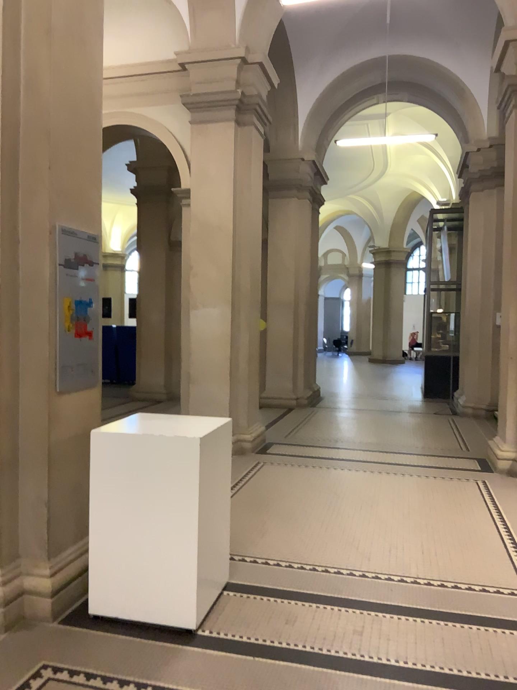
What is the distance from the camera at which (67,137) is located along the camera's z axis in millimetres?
3148

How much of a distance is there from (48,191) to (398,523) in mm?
3447

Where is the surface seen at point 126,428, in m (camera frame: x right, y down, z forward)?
(-0.67, 0.47, 2.97)

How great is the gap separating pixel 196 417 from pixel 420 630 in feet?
5.23

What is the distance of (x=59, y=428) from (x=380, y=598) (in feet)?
6.73

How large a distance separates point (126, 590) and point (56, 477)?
70cm

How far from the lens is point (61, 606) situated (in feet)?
10.1

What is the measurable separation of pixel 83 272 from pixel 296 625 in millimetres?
2204

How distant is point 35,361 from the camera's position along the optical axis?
121 inches

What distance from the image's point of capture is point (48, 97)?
3.03 meters

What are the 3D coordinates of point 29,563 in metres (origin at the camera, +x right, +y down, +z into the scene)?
(-1.20, 1.19, 3.04)

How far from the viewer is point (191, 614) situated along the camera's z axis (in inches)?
115

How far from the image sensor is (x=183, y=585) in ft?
9.51

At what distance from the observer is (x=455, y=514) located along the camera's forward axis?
4.68 metres

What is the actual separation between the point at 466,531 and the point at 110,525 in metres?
2.75

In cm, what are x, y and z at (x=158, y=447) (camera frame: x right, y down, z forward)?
(-50, 55, 291)

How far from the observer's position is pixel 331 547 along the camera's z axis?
4027 mm

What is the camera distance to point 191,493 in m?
2.86
